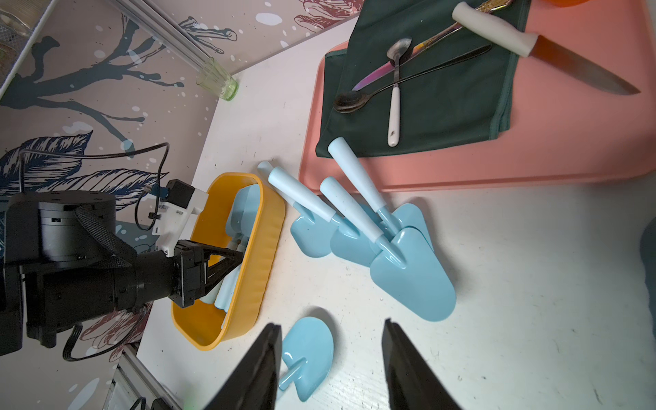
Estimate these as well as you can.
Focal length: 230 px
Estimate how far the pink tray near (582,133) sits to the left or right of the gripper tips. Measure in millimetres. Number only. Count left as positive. -232
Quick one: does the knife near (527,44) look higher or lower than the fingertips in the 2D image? higher
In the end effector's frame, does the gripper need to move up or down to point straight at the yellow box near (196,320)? down
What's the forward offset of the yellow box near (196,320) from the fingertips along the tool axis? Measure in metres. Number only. 0.190
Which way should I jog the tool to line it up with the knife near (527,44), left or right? right
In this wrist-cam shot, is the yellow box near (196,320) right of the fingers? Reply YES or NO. NO
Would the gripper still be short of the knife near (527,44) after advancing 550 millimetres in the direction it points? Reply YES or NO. NO
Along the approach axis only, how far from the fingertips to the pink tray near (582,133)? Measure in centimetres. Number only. 15.6
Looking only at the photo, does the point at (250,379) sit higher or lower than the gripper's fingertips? lower
